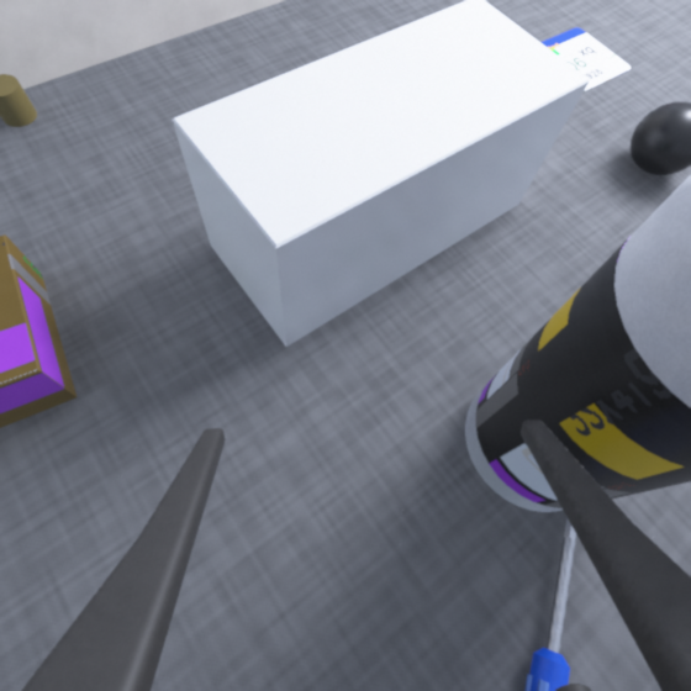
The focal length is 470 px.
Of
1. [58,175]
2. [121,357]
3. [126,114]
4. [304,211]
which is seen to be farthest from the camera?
[126,114]

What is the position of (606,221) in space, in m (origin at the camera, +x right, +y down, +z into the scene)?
(0.152, -0.072, 0.272)

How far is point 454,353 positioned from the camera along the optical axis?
0.749 feet

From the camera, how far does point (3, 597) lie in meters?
0.172

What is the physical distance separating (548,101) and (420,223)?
71mm

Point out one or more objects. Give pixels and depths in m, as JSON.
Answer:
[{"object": "box", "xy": [373, 158], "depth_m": 0.173}, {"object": "ball", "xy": [664, 140], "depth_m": 0.262}, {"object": "bottle", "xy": [602, 375], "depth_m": 0.114}, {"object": "cap", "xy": [15, 103], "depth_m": 0.260}]

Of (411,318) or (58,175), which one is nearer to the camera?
(411,318)

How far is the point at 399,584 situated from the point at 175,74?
32.0cm

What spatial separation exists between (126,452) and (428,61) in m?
0.210

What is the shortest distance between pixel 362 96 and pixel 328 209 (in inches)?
2.35

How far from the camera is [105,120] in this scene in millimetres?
279

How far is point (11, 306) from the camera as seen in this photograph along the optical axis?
0.615 ft

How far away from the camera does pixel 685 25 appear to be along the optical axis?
364 mm

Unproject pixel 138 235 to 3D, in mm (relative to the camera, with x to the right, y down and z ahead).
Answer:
(-109, -58, 245)

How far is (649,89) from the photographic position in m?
0.327

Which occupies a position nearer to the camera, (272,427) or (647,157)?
(272,427)

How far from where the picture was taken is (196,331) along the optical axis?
0.224m

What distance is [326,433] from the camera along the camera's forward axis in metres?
0.207
